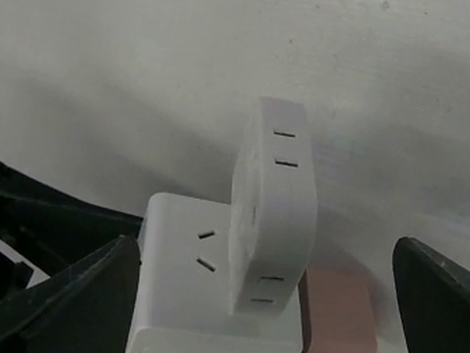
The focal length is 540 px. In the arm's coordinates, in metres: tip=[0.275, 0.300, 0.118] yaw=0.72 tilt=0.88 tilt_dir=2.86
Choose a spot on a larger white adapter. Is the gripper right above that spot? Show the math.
Larger white adapter: pixel (212, 345)
Going straight down, the gripper lands at: (265, 251)
Offset right in the image ≈ -0.028 m
Offset up in the image ≈ -0.039 m
Image right, in the arm's axes = (cos(yaw), sin(yaw)) = (cos(0.72), sin(0.72)) = (0.752, 0.659)
Image up, in the arm's axes = (-sin(yaw), cos(yaw)) = (-0.659, 0.752)
Move = offset right × image right + offset up × image up = -0.028 × (0.752, 0.659) + (-0.039) × (-0.659, 0.752) = (0.005, -0.048) m
Goal = tip + move = (0.275, 0.300) + (0.005, -0.048) = (0.280, 0.252) m
Length of the move = √(0.005² + (-0.048)²) = 0.048 m
Lined up (within 0.02 m)? 0.048 ≥ 0.02, so no
